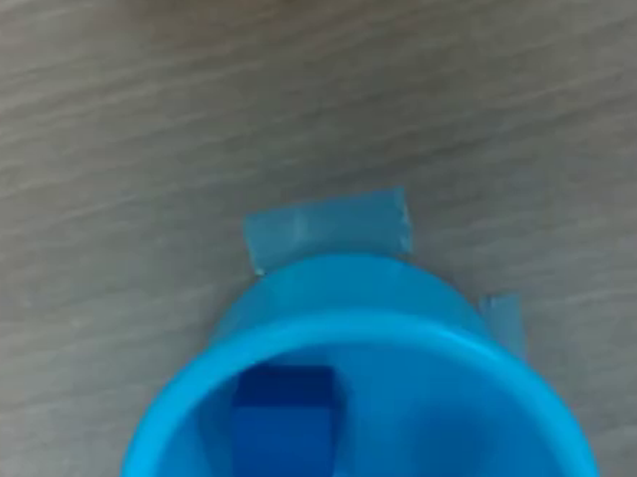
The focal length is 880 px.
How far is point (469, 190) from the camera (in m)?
0.230
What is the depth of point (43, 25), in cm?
22.5
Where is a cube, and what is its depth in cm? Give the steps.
Position in the image: (283, 407)
Opposite edges: (232, 428), (335, 428)
Size in pixels = 335 − 232 = 103 px
Real size ≈ 2.6 cm
Distance = focal length × real size / size in pixels = 880 × 2.6 / 103 = 22.2 cm
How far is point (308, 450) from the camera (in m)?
0.222
